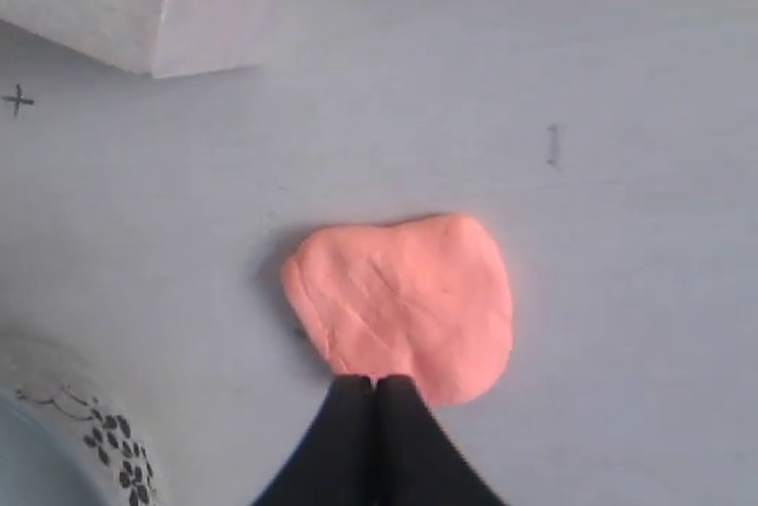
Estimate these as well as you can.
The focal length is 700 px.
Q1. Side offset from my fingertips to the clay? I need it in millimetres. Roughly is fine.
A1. right by 8mm

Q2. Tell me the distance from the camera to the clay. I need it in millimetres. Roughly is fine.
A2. 189mm

